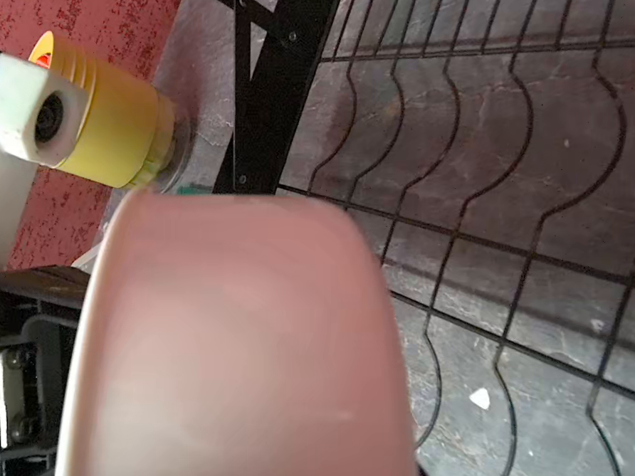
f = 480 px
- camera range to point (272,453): 7.0 cm
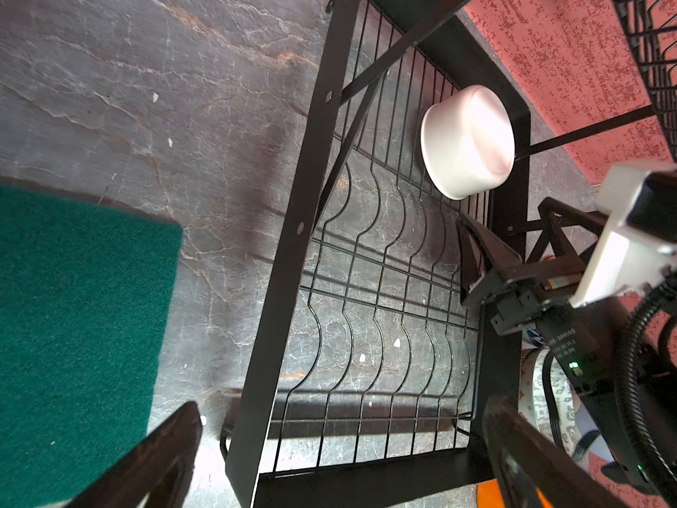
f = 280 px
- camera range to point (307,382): 24.6 cm
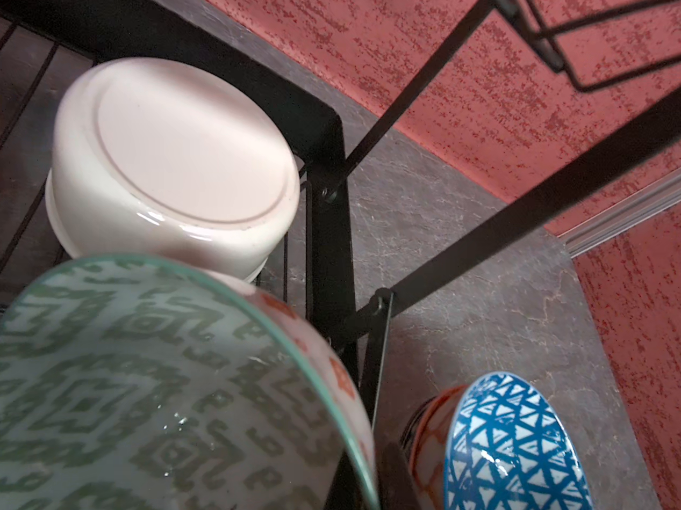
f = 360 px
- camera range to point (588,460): 35.9 cm
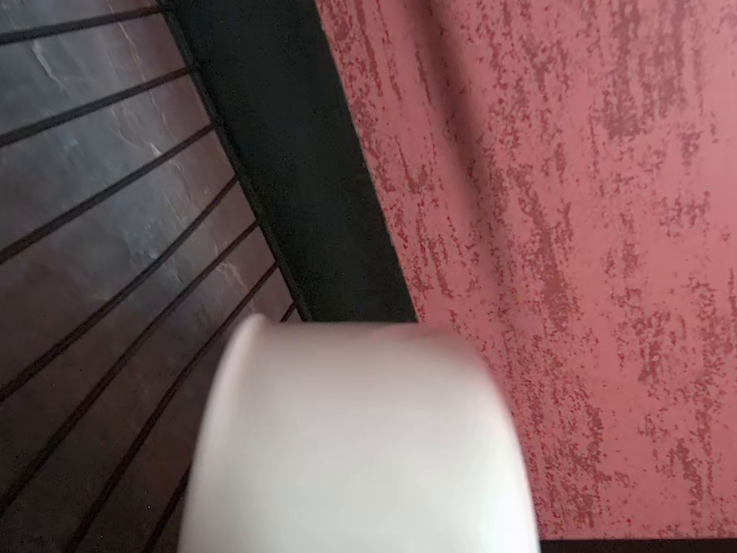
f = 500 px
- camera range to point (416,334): 9.5 cm
